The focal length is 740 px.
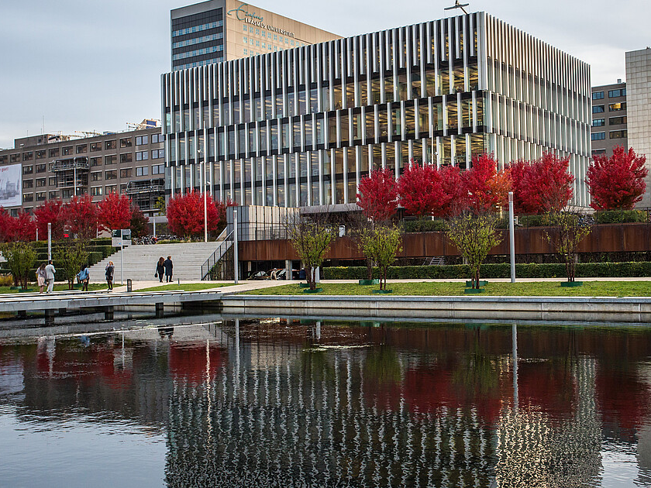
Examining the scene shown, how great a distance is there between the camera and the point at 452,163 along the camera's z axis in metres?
67.3

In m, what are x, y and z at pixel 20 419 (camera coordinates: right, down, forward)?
(-4.44, 2.56, 11.15)

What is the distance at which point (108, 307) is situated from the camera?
100 ft

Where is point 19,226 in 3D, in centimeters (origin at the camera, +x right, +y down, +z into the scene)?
(-3146, -180, 7887)

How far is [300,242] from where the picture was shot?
36.4 m

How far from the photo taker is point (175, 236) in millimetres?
69464

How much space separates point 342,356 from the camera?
16515 mm

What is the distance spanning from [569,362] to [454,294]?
564 inches

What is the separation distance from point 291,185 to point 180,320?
52657mm

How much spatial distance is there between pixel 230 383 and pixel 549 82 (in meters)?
71.8

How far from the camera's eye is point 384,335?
2047 cm

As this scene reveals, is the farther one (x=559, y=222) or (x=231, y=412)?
(x=559, y=222)

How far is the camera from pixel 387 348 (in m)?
17.7

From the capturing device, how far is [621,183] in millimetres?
45908

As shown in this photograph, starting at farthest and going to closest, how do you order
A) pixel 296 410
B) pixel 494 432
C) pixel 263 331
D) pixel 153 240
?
pixel 153 240 > pixel 263 331 > pixel 296 410 > pixel 494 432

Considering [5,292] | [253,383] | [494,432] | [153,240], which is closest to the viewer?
[494,432]

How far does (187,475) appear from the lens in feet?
26.5

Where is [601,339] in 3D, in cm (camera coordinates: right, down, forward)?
(684, 238, 1797)

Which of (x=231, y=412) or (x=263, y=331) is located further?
(x=263, y=331)

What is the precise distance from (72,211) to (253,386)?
6422 cm

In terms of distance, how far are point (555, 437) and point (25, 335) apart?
19.2m

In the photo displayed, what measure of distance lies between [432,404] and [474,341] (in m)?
7.67

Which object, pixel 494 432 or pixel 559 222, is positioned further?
pixel 559 222
